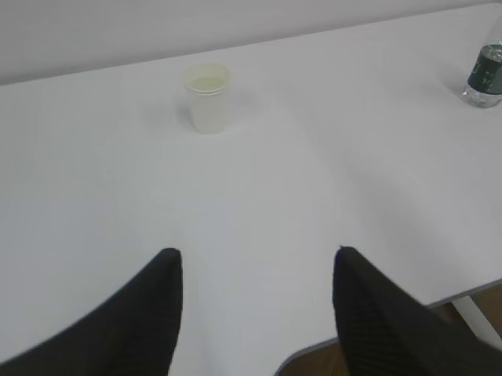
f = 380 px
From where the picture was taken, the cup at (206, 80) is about 54.6 cm away.
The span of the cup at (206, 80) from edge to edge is 5.1 cm.
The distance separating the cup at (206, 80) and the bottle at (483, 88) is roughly 41.5 cm.
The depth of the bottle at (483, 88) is 58.8 cm.
